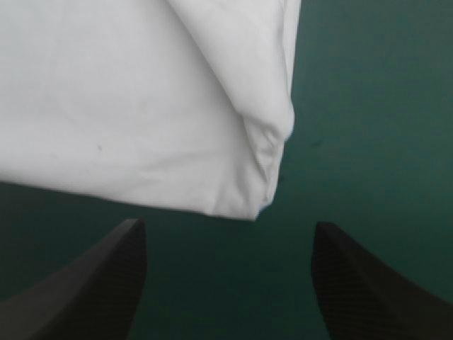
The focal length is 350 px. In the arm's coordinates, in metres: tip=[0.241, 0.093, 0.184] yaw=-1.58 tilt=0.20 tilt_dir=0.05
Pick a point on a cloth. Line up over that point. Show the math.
Cloth: pixel (153, 103)
Spot straight below the gripper: (229, 177)
Offset right in the image ≈ -0.047 m
Offset up in the image ≈ 0.046 m
Image right, in the arm's axes = (cos(yaw), sin(yaw)) = (cos(-1.58), sin(-1.58)) = (-0.009, -1.000)
Image up, in the arm's axes = (-sin(yaw), cos(yaw)) = (1.000, -0.009)
Move = offset right * image right + offset up * image up = -0.047 * (-0.009, -1.000) + 0.046 * (1.000, -0.009) = (0.046, 0.047) m
New position = tip + move = (0.241, 0.093) + (0.046, 0.047) = (0.287, 0.140) m
Length of the move = sqrt(0.046^2 + 0.047^2) = 0.066 m
Lined up before the move (within 0.02 m)? 0.066 >= 0.02, so no
